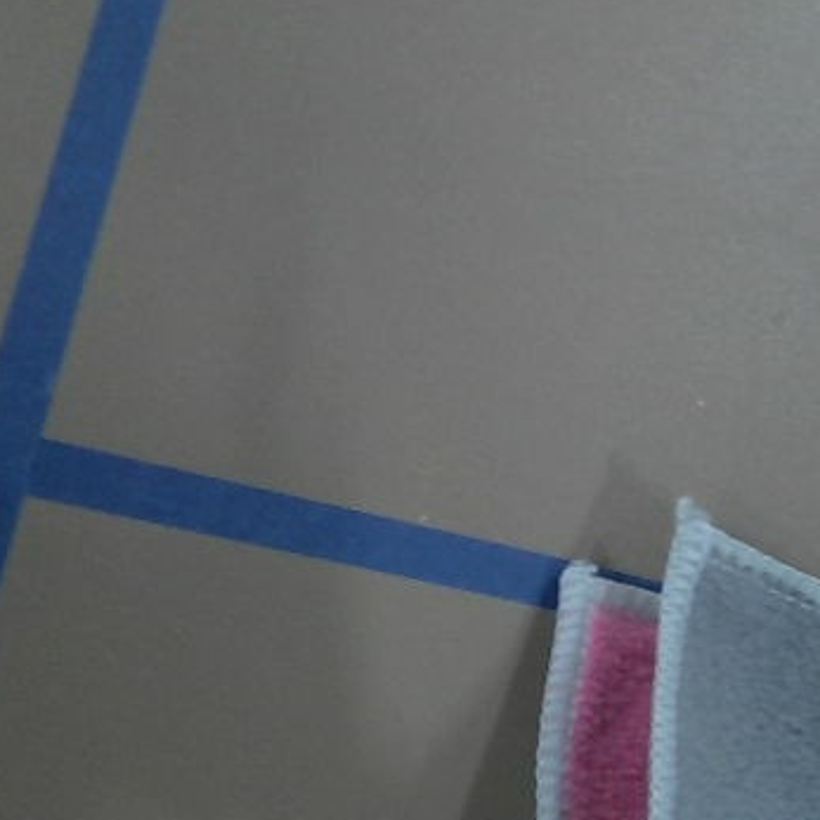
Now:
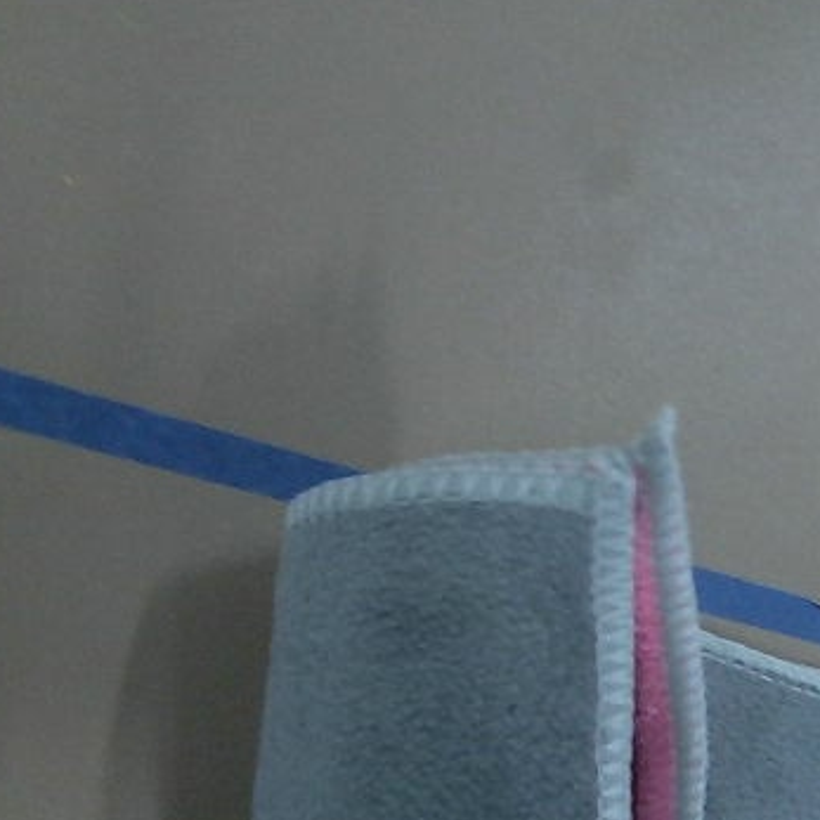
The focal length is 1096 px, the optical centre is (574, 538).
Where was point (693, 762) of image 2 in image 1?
out of view
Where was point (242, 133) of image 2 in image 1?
out of view
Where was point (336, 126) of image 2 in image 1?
out of view
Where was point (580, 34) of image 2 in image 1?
out of view
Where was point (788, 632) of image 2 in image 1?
out of view
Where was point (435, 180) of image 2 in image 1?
out of view
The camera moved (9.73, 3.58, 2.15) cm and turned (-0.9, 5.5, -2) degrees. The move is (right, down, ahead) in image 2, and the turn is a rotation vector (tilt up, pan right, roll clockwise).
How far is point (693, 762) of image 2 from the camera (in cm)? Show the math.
In image 1: out of view, so can't triangulate
Depth by eye ≈ 17.9 cm
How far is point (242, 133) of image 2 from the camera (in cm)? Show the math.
In image 1: out of view, so can't triangulate
Depth by eye ≈ 21.5 cm
